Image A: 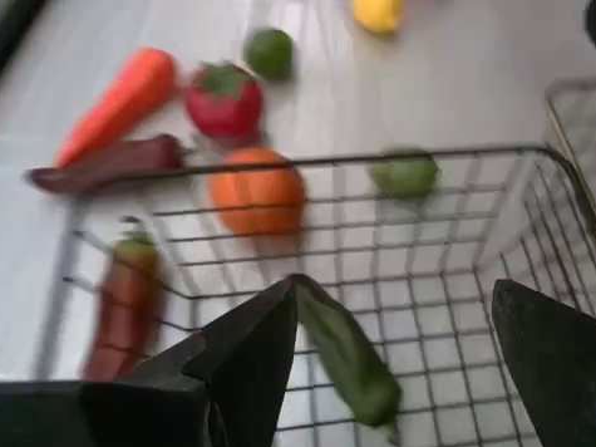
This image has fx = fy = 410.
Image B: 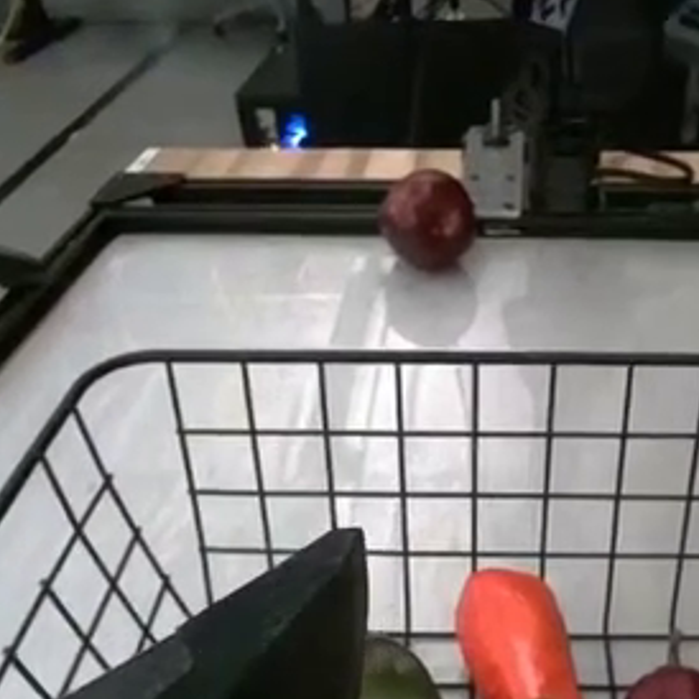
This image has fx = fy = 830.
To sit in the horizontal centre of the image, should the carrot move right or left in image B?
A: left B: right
A

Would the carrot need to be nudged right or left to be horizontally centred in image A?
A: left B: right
B

